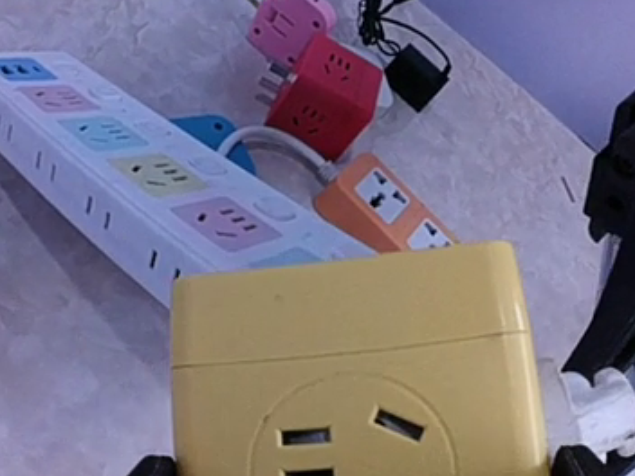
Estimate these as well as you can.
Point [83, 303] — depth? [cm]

32.5 centimetres

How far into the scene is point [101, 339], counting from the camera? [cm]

32.0 centimetres

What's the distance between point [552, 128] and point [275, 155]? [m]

0.370 metres

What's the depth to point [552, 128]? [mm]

664 millimetres

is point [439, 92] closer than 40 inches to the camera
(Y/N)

Y

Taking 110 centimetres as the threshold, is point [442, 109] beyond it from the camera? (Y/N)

N

